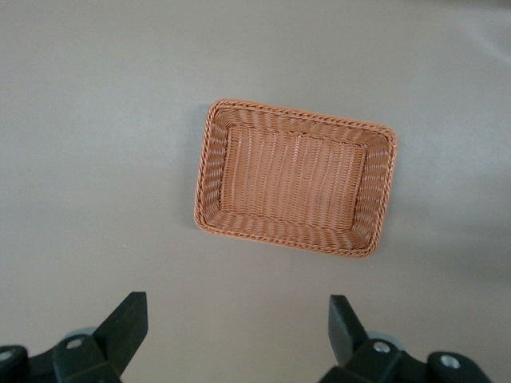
(1) How wide does the brown basket measure? A rough figure will do. Say it as you would aloud.
Solution: twenty-four centimetres
